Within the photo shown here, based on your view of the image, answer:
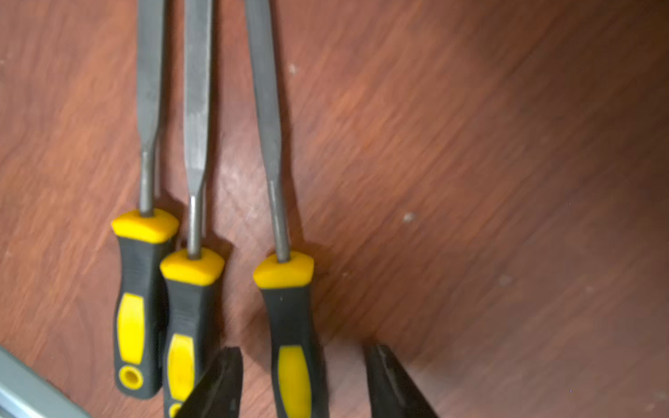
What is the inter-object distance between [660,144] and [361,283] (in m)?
0.08

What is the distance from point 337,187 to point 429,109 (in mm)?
30

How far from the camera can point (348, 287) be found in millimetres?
92

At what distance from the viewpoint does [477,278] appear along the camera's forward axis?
89 mm

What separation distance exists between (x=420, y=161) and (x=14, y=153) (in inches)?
4.85

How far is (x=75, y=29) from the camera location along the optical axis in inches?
2.94

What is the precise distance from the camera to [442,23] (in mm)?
71

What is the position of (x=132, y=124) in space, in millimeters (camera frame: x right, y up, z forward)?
(-58, 23, 81)

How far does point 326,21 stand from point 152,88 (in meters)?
0.05

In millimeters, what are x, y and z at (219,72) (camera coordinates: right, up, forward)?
(-31, 34, 76)

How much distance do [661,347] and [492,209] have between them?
0.06 meters

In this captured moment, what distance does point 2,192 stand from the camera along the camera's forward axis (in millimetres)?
90

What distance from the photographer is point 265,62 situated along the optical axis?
73mm

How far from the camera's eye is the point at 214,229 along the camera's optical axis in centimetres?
8.9

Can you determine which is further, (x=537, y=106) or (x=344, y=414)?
(x=344, y=414)

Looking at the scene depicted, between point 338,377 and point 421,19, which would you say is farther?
point 338,377

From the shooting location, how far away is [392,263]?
0.09 metres

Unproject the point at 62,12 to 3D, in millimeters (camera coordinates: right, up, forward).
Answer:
(-74, 50, 74)

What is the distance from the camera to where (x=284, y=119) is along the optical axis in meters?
0.08

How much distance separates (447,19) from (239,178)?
0.06 metres

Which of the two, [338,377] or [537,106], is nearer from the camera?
[537,106]
